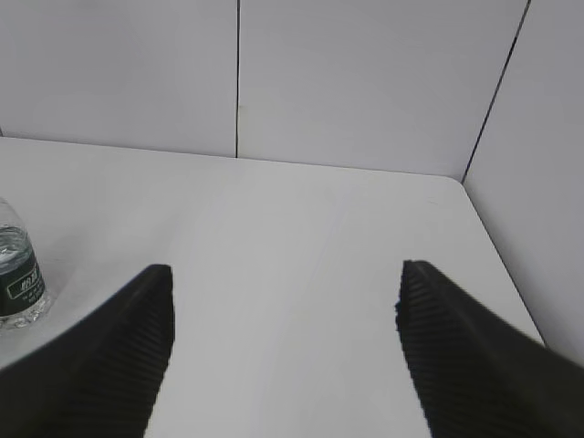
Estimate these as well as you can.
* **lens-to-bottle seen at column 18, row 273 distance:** 41.7 cm
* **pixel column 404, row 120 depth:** 74.3 cm
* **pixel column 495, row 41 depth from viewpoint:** 66.7 cm
